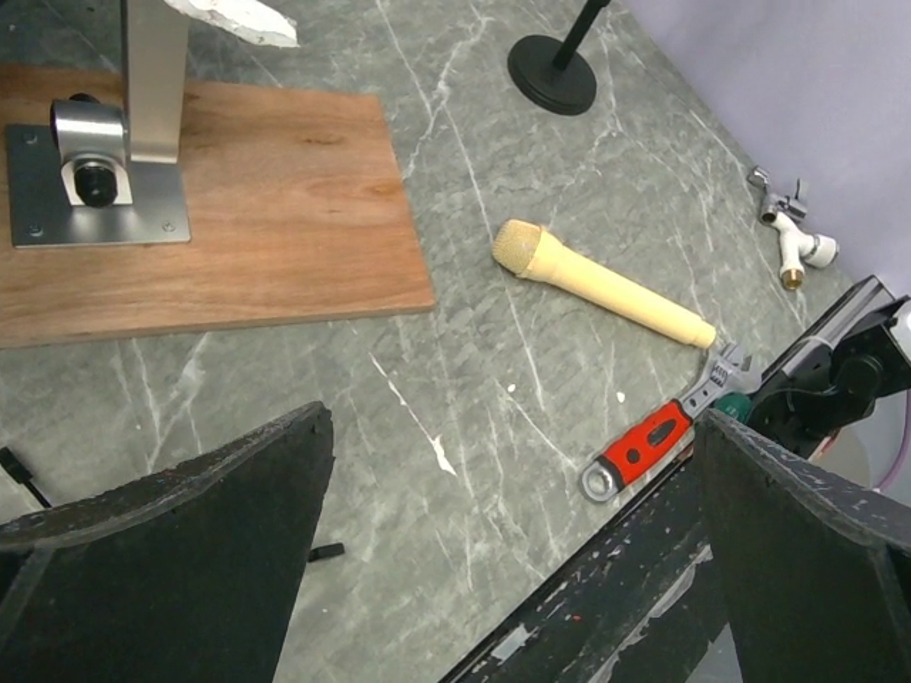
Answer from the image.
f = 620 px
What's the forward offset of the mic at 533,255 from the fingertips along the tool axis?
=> Close to 31.3 centimetres.
